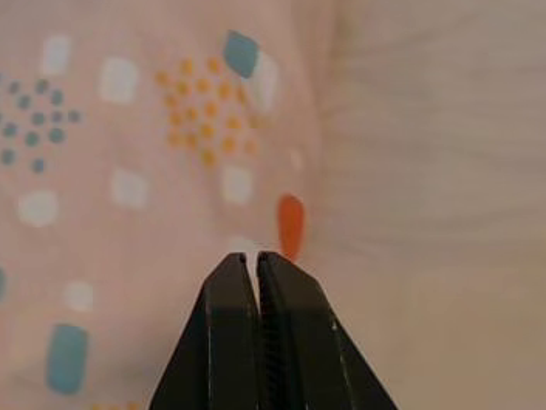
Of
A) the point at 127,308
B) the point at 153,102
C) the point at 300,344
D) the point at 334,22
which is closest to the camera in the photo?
the point at 300,344

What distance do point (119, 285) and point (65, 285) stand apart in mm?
23

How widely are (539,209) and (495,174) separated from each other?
3.0 cm

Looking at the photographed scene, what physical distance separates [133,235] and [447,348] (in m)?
0.173

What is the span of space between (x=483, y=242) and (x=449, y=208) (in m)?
0.027

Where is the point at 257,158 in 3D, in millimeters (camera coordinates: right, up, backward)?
(-8, 23, -317)

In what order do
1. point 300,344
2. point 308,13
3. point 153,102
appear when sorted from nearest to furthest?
point 300,344 → point 153,102 → point 308,13

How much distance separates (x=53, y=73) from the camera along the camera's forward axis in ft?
0.954

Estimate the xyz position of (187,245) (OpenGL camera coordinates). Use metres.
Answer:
(-0.039, -0.019, -0.281)

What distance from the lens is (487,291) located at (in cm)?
34.5

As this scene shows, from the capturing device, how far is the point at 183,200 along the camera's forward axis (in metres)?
0.287

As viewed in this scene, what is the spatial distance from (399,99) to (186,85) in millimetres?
162

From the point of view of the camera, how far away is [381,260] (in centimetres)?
36.2

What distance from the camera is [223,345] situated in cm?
8.0

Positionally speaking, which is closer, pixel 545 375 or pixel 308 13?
pixel 545 375

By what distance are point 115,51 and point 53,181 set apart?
0.074 m

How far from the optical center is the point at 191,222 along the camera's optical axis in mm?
285

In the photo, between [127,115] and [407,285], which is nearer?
[127,115]

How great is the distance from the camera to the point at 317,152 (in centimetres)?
37.0

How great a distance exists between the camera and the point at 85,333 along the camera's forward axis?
0.251 metres

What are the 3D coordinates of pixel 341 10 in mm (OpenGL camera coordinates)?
(46, 135, -442)

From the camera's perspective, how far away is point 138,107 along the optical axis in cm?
29.2

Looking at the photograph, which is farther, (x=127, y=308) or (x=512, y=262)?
(x=512, y=262)
